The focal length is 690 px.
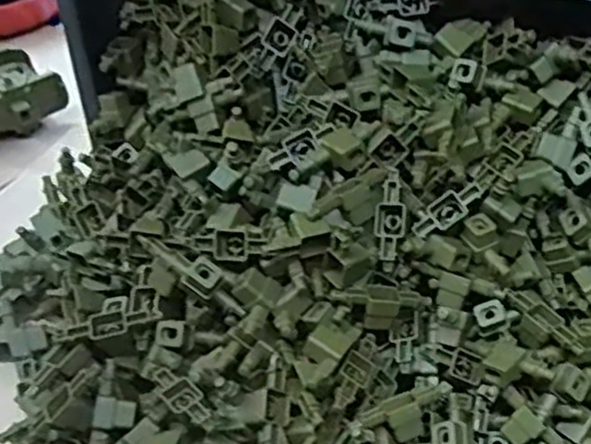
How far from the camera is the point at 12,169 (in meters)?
0.78

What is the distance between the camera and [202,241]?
48.3 centimetres

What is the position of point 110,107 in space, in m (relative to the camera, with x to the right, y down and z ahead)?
(-0.147, -0.089, 0.638)

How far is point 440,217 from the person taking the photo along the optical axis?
48.4 centimetres

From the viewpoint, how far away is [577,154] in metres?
0.47

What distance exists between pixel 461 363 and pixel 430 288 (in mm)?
58

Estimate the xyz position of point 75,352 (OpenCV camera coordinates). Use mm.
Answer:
(-143, 90, 480)

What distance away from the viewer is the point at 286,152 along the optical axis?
514mm

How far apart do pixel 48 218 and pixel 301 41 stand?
0.879ft

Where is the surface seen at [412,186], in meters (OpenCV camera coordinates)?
(0.084, -0.023, 0.483)

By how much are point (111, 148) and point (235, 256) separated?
205 mm

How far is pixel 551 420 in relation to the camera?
0.43 meters

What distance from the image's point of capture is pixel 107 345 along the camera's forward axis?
483 mm

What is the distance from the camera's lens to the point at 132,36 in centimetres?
63.5

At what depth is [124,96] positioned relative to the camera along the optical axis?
0.64 meters
